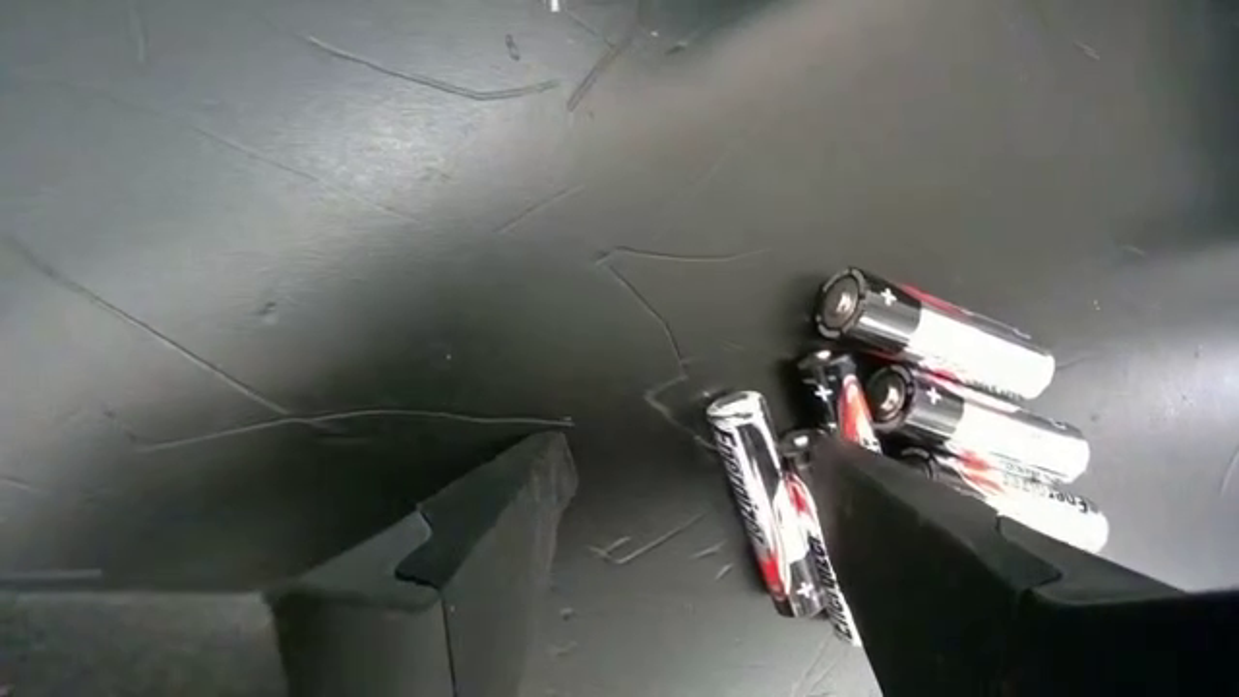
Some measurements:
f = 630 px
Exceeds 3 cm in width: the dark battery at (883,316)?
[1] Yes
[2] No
[2]
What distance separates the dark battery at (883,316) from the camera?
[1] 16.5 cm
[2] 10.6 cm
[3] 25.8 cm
[2]
